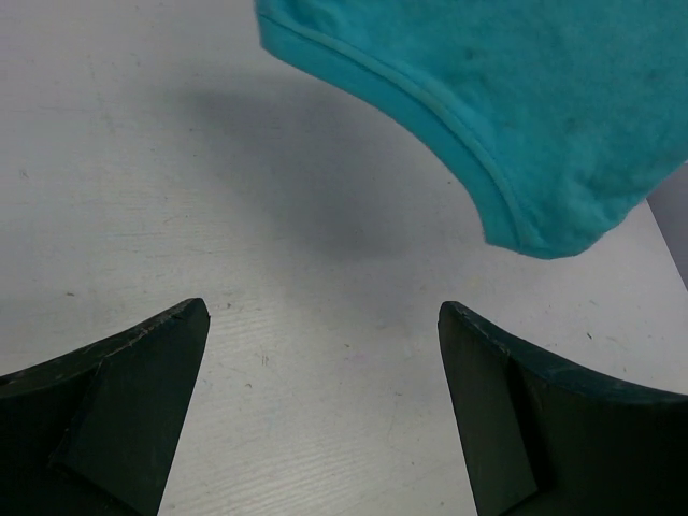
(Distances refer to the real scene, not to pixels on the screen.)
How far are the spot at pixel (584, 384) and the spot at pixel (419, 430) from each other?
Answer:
approximately 279 millimeters
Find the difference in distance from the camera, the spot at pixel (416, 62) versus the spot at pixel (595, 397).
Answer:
approximately 150 millimeters
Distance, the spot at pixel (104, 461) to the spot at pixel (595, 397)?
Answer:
approximately 92 millimeters
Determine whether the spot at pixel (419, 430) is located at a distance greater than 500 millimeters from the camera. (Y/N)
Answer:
N
